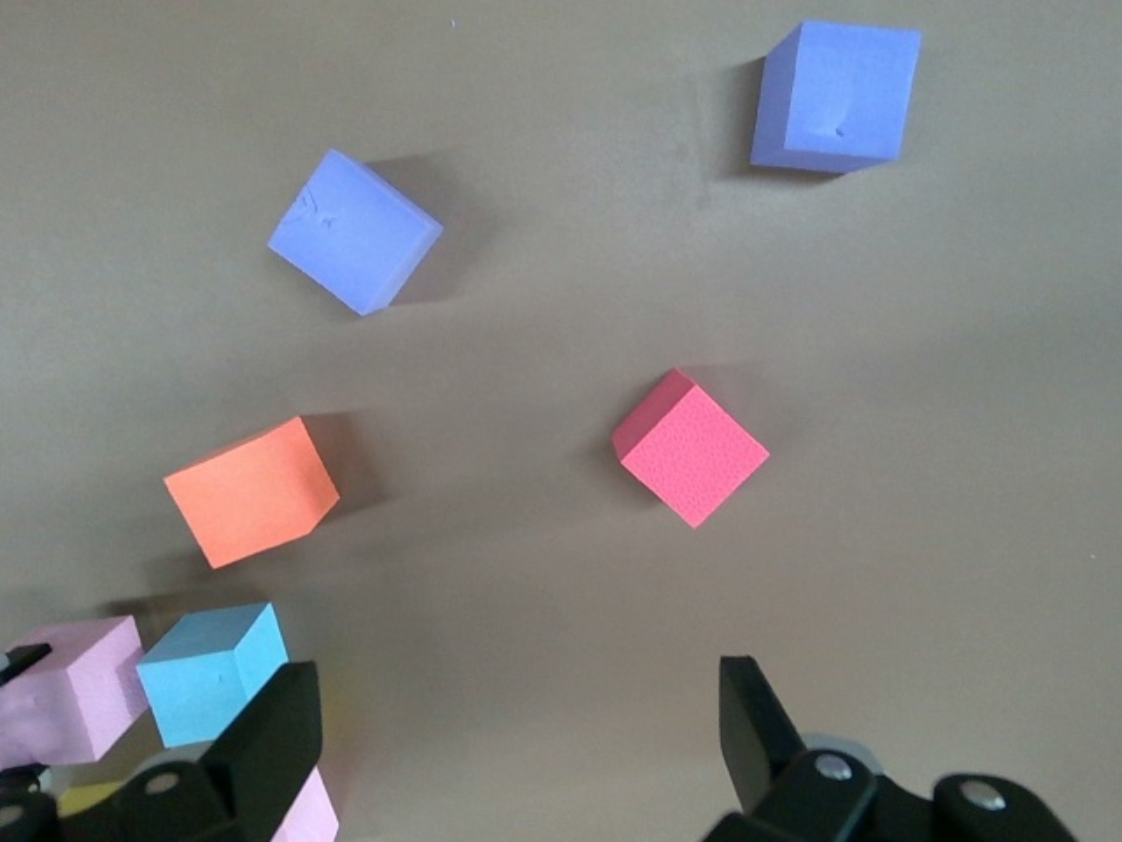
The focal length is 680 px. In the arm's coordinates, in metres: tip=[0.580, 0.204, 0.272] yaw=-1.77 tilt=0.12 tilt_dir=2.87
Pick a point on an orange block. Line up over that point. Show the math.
Orange block: pixel (251, 492)
Spot straight below the gripper: (546, 417)
Gap right in the picture ≈ -0.165 m
Gap up in the picture ≈ -0.028 m
Picture right, in the arm's axes = (cos(yaw), sin(yaw)) = (cos(-1.77), sin(-1.77)) = (-0.198, -0.980)
Picture up, in the arm's axes = (-sin(yaw), cos(yaw)) = (0.980, -0.198)
Move = gap right · picture right + gap up · picture up = -0.165 · (-0.198, -0.980) + (-0.028) · (0.980, -0.198) = (0.005, 0.167) m
Goal = tip + move = (0.580, 0.204) + (0.005, 0.167) = (0.585, 0.371) m
Length of the move = √(0.005² + 0.167²) = 0.167 m
Lined up already (within 0.02 m)? 0.167 ≥ 0.02, so no
